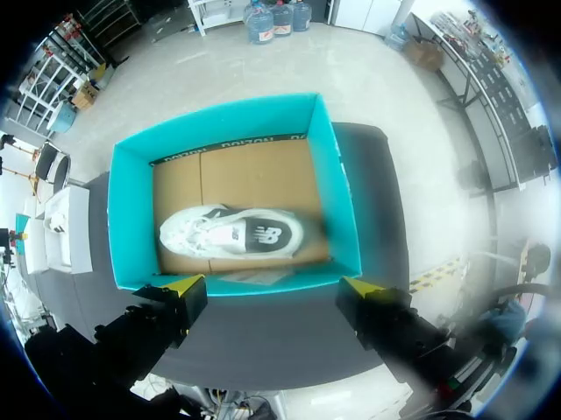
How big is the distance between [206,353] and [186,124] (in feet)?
1.734

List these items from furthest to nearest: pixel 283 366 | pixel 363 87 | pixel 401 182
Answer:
pixel 363 87
pixel 401 182
pixel 283 366

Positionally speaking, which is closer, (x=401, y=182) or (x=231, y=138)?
(x=231, y=138)

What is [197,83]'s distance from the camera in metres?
0.436

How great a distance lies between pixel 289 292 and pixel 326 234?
0.477 ft

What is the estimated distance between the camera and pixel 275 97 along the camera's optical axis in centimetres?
25.2

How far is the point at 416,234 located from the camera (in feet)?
1.288

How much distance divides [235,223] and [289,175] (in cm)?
16.2

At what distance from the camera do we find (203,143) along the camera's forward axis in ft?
1.177

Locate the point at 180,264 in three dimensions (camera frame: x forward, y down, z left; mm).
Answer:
(371, 123, 216)

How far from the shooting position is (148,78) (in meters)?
0.455

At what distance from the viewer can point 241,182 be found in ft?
1.278

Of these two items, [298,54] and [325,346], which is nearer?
[325,346]

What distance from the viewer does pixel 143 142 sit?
11.21 inches

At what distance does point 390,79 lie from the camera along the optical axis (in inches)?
17.22

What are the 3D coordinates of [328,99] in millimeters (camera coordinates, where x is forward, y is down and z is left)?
(422, -304, -145)

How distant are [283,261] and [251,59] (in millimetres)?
605
